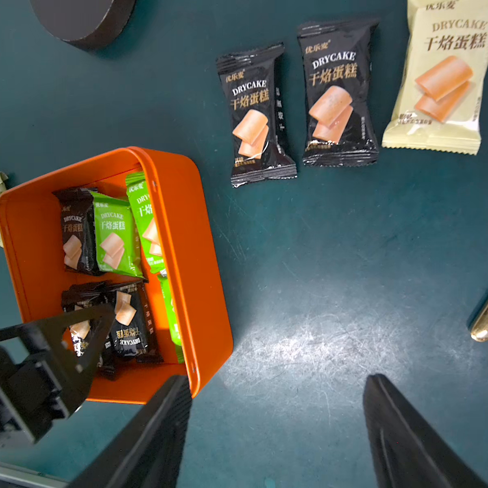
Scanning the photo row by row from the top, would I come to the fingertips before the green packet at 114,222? no
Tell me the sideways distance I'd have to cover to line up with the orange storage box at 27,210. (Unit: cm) left by 24.6
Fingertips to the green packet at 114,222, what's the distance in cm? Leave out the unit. 23.6
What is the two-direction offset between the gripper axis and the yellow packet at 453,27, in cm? right by 10.1 / up by 12.0
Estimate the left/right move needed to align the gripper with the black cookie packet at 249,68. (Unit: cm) left by 1.8
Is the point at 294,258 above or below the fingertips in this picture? above
